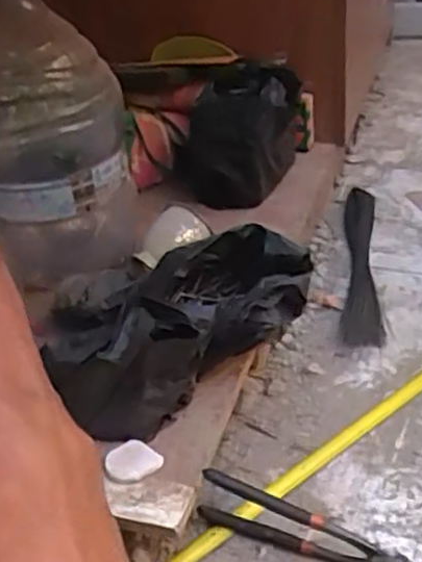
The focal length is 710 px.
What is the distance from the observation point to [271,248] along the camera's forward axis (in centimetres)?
95.6

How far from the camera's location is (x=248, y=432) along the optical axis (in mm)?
934

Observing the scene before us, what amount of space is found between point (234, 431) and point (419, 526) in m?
0.25

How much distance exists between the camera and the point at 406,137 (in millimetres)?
1702

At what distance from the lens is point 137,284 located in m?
0.98

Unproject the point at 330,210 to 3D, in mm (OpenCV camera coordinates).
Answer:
(238, -140, 1402)

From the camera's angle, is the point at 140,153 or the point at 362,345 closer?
the point at 362,345

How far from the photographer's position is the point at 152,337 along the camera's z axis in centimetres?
78.3

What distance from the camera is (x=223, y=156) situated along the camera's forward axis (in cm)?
119.6

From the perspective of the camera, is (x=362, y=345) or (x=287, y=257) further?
(x=362, y=345)

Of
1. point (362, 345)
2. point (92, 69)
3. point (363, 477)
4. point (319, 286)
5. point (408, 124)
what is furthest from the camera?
point (408, 124)

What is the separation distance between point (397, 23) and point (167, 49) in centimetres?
111.3

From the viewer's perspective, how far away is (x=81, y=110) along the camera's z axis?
958mm

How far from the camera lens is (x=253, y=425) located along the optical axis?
943 millimetres

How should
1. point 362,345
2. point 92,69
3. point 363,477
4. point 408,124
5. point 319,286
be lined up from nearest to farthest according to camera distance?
point 363,477
point 92,69
point 362,345
point 319,286
point 408,124

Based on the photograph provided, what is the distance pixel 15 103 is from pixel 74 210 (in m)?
0.16

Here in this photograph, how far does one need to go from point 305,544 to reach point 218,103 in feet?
2.39

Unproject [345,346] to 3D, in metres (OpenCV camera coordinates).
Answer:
(0.198, 0.095, 1.050)

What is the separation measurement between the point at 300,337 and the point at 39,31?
56.0cm

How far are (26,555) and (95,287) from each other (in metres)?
0.74

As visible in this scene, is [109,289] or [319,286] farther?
[319,286]

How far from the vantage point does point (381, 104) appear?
1.86 m

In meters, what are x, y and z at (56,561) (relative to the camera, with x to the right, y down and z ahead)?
(-0.052, 0.095, 0.247)
